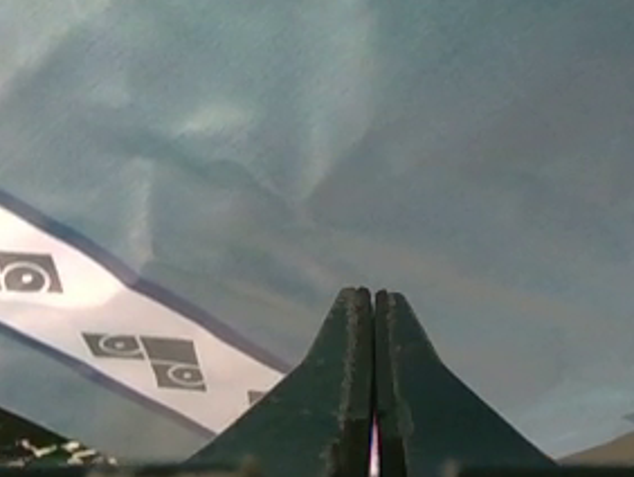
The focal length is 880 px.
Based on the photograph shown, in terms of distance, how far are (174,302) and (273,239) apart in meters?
0.039

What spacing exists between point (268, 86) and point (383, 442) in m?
0.104

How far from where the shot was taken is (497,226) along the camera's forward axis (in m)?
0.201

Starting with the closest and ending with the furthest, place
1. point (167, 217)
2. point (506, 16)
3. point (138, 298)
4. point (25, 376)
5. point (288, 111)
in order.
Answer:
point (506, 16) < point (288, 111) < point (167, 217) < point (138, 298) < point (25, 376)

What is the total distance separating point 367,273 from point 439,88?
6.2cm

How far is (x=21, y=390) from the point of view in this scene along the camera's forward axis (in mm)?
279

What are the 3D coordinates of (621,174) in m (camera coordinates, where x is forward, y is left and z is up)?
(0.184, -0.065, 0.014)

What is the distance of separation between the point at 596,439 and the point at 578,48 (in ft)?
0.503

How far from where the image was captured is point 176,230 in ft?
0.700

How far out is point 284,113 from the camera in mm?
181

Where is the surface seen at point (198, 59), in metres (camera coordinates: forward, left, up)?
(0.173, 0.023, 0.035)

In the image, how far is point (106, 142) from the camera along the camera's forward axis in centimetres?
19.3

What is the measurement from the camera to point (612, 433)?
267 mm

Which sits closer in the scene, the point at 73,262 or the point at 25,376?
the point at 73,262

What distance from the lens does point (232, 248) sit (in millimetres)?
217

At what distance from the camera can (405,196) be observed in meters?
0.197

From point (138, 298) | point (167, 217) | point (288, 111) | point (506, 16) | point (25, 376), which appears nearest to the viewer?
point (506, 16)

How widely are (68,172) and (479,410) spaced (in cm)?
13.5

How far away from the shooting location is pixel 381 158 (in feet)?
0.618

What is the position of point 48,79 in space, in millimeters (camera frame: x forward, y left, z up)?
(181, 54, 32)

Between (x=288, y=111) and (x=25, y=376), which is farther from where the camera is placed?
(x=25, y=376)

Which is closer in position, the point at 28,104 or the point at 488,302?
the point at 28,104

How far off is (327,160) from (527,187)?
0.044 m
